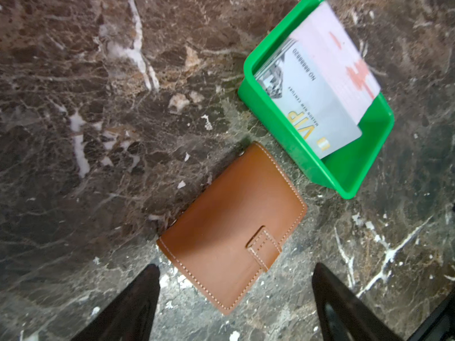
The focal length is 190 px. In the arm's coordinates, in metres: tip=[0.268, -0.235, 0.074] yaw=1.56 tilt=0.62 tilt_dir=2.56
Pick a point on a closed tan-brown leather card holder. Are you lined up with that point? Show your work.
Closed tan-brown leather card holder: at (232, 227)
Spot straight below the gripper: (208, 243)
Gap right in the picture: about 0.018 m
Gap up in the picture: about 0.008 m
Picture right, in the arm's axes = (cos(yaw), sin(yaw)) = (cos(1.56), sin(1.56)) = (0.011, 1.000)
Picture up, in the arm's axes = (-sin(yaw), cos(yaw)) = (-1.000, 0.011)
Move = gap right * picture right + gap up * picture up = 0.018 * (0.011, 1.000) + 0.008 * (-1.000, 0.011) = (-0.008, 0.018) m
Target = tip + move = (0.268, -0.235) + (-0.008, 0.018) = (0.260, -0.217) m
Distance to move = sqrt((-0.008)^2 + 0.018^2) = 0.01970 m
Lined up (within 0.02 m)? 0.01970 < 0.02, so yes
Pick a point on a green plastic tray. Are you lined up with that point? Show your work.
Green plastic tray: at (347, 174)
Spot straight below the gripper: (208, 243)
Gap right in the picture: about 0.122 m
Gap up in the picture: about 0.045 m
Picture right, in the arm's axes = (cos(yaw), sin(yaw)) = (cos(1.56), sin(1.56)) = (0.011, 1.000)
Picture up, in the arm's axes = (-sin(yaw), cos(yaw)) = (-1.000, 0.011)
Move = gap right * picture right + gap up * picture up = 0.122 * (0.011, 1.000) + 0.045 * (-1.000, 0.011) = (-0.044, 0.122) m
Target = tip + move = (0.268, -0.235) + (-0.044, 0.122) = (0.224, -0.113) m
Distance to move = sqrt((-0.044)^2 + 0.122^2) = 0.130 m
Lined up (within 0.02 m)? 0.130 >= 0.02, so no
